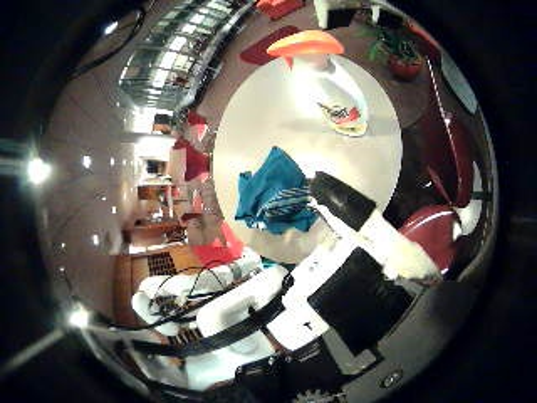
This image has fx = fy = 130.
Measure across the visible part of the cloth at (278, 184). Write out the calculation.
Actual size ≈ 28.8 cm
Edges: (274, 232), (281, 152)
Apparent size = √((281 − 274)² + (232 − 152)²) = 80 px
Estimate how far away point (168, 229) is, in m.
4.232
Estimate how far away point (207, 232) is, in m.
2.794
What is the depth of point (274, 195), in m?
0.351
